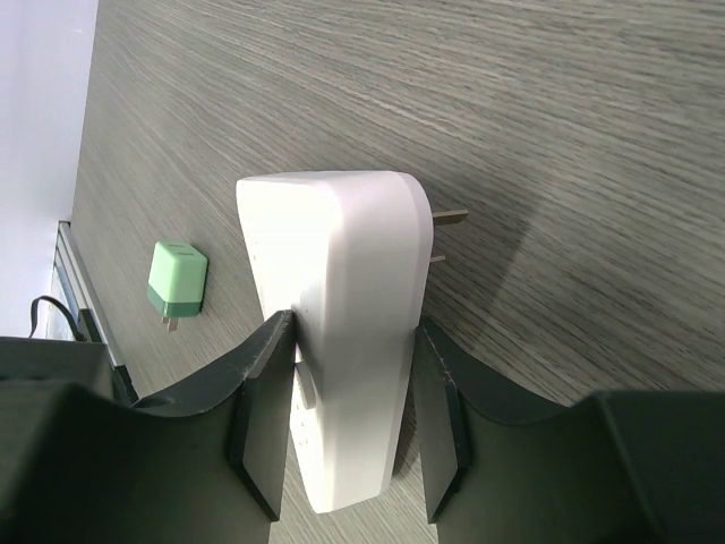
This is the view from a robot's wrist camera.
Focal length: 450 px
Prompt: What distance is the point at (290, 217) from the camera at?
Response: Somewhere near 130 mm.

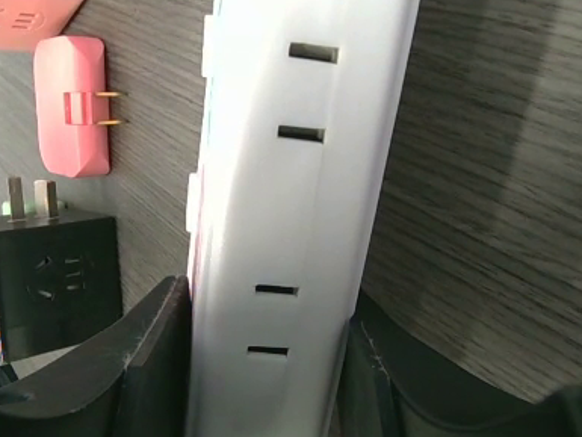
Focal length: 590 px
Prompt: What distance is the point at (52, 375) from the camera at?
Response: Somewhere near 82 mm.

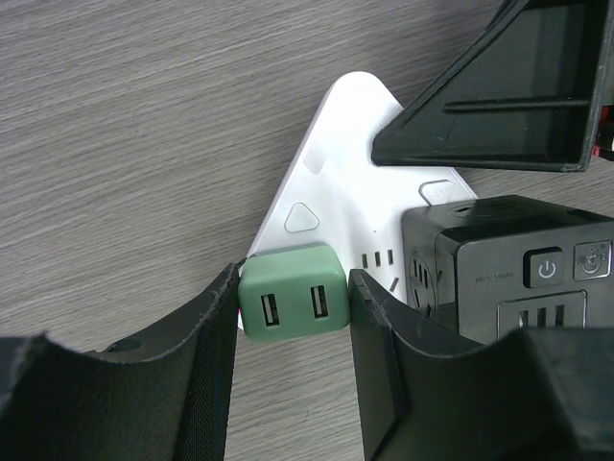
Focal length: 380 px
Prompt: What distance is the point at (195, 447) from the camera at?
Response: Somewhere near 80 mm.

